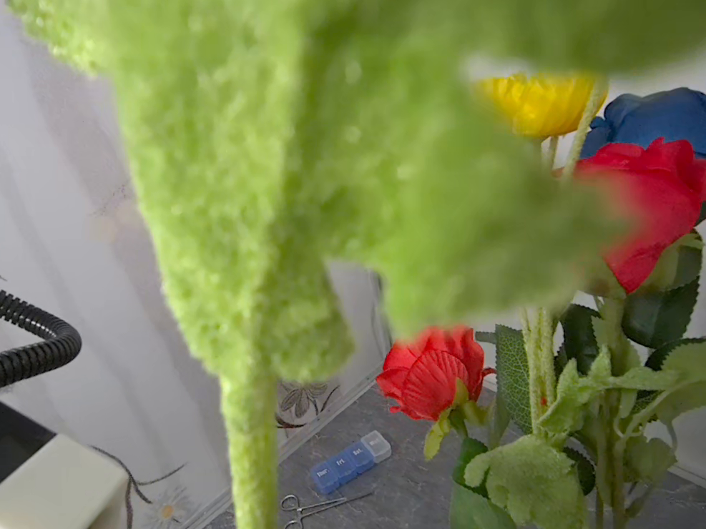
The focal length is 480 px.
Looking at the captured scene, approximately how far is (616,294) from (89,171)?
0.51 m

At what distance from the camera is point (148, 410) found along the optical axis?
61.7cm

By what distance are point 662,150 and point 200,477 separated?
0.69 meters

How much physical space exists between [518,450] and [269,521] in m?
0.19

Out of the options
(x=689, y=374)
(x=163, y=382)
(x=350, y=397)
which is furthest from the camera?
(x=350, y=397)

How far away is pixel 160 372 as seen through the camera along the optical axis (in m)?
0.62

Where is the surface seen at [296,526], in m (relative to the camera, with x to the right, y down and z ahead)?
(-0.078, 0.336, 0.637)

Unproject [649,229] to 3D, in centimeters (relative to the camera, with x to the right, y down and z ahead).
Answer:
(10.7, -1.0, 21.2)

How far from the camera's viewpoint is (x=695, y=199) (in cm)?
21.3

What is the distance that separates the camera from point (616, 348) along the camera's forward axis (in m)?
0.22

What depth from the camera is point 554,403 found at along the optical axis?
0.768 ft

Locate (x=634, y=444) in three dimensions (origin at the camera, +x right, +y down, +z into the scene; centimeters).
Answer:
(12.6, 7.9, 25.1)

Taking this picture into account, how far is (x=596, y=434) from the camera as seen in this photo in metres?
0.24

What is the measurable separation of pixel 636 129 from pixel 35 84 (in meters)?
0.52

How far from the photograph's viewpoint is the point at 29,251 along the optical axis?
1.592ft

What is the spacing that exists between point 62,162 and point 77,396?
268 mm

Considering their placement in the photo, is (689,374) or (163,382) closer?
(689,374)

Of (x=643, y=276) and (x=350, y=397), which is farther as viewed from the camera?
(x=350, y=397)

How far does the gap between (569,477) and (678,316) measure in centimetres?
7.7

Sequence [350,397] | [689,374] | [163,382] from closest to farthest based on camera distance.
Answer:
1. [689,374]
2. [163,382]
3. [350,397]

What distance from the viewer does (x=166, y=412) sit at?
63.7cm

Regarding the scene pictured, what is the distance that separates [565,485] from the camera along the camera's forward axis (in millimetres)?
234
